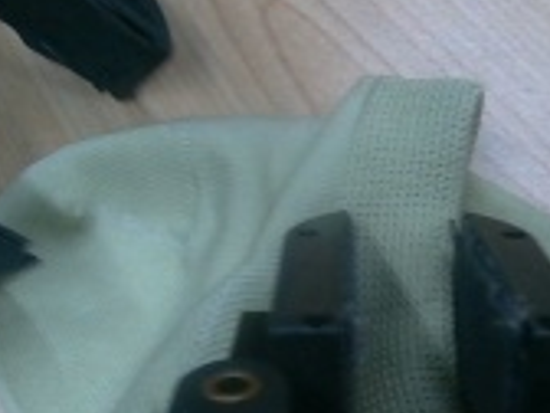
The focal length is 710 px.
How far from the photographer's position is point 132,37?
12.7 cm

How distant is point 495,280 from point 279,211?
0.03m

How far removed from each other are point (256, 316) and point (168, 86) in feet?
0.23

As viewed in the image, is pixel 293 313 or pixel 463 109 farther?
pixel 463 109

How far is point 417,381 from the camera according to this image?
0.277ft

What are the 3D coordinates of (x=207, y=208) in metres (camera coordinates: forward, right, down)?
(0.105, -0.009, 0.000)

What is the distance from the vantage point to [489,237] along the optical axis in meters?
0.09

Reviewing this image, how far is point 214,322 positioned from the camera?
0.09 metres

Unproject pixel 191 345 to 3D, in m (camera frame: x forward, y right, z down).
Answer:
(0.092, -0.010, 0.018)

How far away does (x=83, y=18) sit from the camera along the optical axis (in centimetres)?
12.4

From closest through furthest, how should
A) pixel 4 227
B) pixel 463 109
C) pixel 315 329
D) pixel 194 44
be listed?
pixel 315 329 < pixel 463 109 < pixel 4 227 < pixel 194 44

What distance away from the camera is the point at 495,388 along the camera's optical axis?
0.07m

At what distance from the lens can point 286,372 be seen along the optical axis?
0.07m

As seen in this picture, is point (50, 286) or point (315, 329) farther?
point (50, 286)

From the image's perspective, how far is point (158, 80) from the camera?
14.0 centimetres

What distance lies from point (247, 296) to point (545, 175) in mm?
60

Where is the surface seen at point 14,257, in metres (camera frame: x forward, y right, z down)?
(0.118, -0.042, 0.008)

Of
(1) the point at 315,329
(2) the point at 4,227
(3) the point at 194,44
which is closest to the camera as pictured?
(1) the point at 315,329

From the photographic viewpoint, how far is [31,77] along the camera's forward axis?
0.473 ft

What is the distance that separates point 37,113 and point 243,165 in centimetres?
5.5

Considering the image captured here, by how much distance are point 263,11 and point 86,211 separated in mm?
54
